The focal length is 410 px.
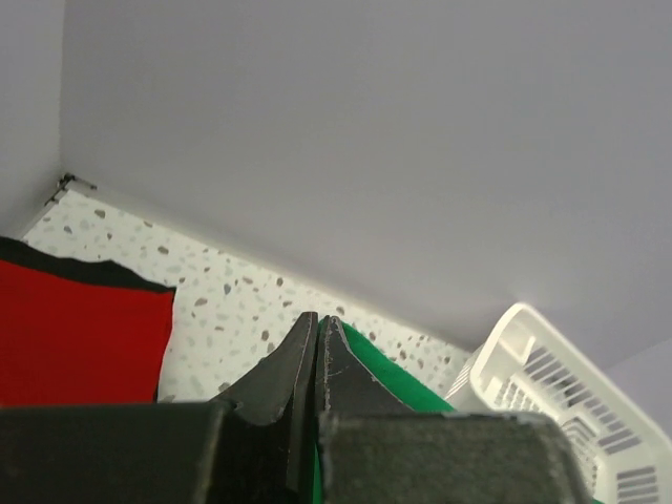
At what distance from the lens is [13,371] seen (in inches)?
15.83

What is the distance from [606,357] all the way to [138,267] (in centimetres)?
98.8

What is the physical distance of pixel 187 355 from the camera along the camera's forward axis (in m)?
0.59

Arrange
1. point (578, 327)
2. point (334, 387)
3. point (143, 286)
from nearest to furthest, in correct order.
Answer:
1. point (334, 387)
2. point (143, 286)
3. point (578, 327)

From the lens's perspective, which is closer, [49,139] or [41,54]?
[41,54]

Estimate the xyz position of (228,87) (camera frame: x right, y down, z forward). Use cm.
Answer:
(-16.2, -23.7, 57.5)

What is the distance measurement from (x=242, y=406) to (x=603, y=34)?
61.4 cm

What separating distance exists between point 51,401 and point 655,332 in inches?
41.17

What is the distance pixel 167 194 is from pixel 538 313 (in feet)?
2.45

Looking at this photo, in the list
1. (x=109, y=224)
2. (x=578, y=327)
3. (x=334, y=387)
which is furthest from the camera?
(x=578, y=327)

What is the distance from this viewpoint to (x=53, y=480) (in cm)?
3.0

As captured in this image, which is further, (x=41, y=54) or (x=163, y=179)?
(x=163, y=179)

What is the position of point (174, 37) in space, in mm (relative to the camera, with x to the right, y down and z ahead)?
(-222, -288, 534)

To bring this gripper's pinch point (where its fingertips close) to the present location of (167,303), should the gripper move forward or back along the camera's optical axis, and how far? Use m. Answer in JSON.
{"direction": "forward", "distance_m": 0.360}

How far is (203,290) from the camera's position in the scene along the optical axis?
670 mm

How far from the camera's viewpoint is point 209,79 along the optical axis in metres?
0.57

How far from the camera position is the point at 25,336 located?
42.6 cm

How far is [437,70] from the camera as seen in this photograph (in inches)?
21.18

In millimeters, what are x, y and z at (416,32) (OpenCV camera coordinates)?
(92, -279, 508)

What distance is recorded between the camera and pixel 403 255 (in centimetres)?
76.5

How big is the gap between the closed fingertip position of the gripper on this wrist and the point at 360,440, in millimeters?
117

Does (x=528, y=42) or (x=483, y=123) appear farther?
(x=483, y=123)

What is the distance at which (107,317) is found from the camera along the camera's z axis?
18.75 inches

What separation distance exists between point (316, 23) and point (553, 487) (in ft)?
1.88

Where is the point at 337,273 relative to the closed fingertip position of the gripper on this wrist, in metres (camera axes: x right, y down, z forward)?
(-0.002, 0.011, 0.662)

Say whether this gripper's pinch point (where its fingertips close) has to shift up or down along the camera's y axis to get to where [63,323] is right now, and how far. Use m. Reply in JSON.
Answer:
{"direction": "down", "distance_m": 0.052}

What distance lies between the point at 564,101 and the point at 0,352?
2.392 ft
